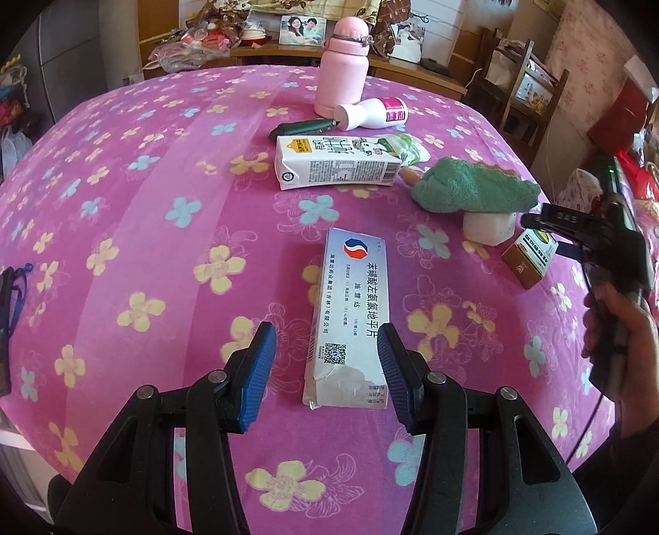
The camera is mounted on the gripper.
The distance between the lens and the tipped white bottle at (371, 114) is 301 mm.
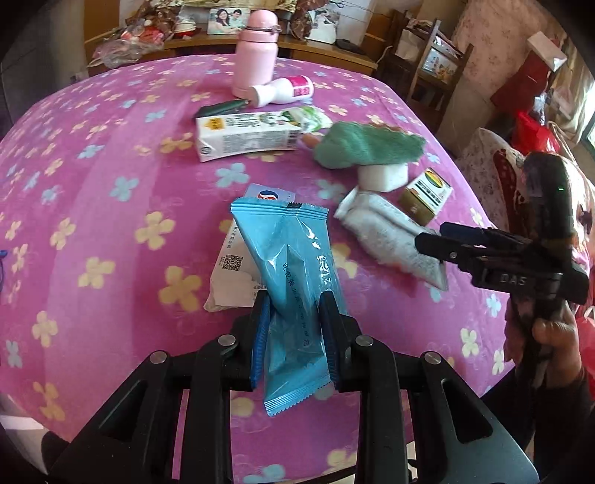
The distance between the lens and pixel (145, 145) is 238 mm.
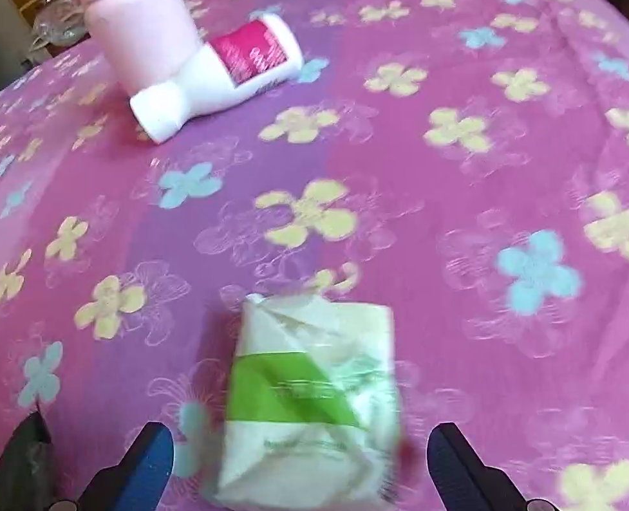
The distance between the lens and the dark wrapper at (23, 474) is 111 mm.
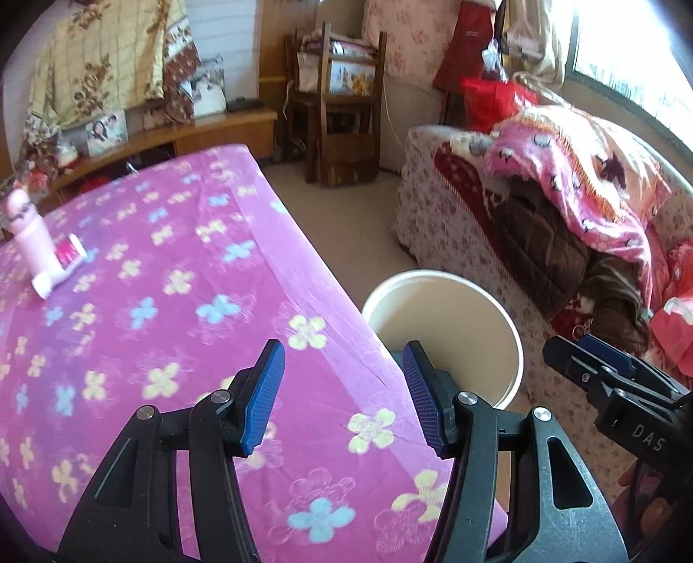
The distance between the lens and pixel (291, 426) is 180 mm.
